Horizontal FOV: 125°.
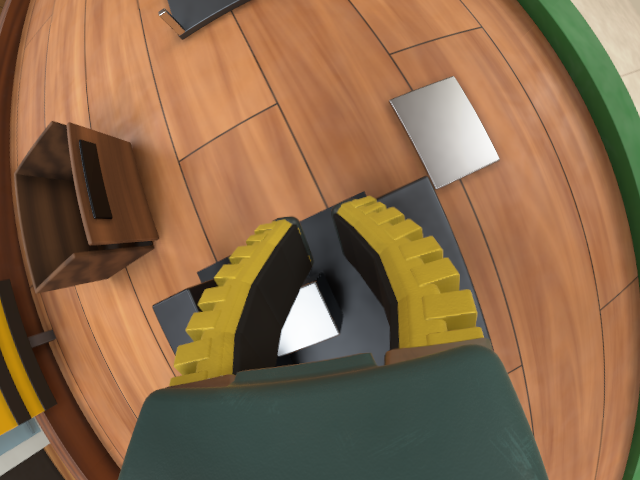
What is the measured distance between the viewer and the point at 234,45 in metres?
0.285

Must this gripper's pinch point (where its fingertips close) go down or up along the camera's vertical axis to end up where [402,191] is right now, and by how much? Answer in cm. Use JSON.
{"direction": "up", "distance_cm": 2.7}

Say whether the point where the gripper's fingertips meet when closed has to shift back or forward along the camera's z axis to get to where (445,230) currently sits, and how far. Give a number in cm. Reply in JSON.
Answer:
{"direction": "forward", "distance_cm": 1.9}

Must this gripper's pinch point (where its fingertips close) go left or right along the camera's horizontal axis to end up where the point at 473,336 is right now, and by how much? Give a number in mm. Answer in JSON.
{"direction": "right", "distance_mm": 33}

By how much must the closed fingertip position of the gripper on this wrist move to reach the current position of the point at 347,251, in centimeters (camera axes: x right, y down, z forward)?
(1.1, 0.6, -0.8)

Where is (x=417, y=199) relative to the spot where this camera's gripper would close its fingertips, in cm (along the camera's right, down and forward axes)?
(5.5, -2.2, 2.1)

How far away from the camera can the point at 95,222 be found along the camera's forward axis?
0.214m

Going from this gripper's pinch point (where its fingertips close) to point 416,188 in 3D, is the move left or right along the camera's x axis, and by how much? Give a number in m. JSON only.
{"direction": "right", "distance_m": 0.054}

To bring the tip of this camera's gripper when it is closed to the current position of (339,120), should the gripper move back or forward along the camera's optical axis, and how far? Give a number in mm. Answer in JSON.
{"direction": "forward", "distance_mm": 133}

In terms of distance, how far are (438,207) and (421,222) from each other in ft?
0.045

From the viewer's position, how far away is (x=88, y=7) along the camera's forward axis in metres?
0.323

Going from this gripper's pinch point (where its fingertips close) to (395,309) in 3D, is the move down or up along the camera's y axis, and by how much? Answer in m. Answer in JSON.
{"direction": "down", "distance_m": 0.019}

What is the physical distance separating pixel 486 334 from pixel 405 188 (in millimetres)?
105

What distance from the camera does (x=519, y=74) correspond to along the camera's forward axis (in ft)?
0.796

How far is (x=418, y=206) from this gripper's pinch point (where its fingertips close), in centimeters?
6.2

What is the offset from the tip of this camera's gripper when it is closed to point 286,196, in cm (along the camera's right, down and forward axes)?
(-3.4, -4.2, 14.3)

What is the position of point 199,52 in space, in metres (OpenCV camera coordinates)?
(-0.149, -0.231, 0.291)

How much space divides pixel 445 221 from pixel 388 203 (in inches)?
1.39

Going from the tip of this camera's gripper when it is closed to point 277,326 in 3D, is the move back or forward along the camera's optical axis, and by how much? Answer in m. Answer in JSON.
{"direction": "back", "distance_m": 0.030}

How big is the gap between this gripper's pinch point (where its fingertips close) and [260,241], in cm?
3.2
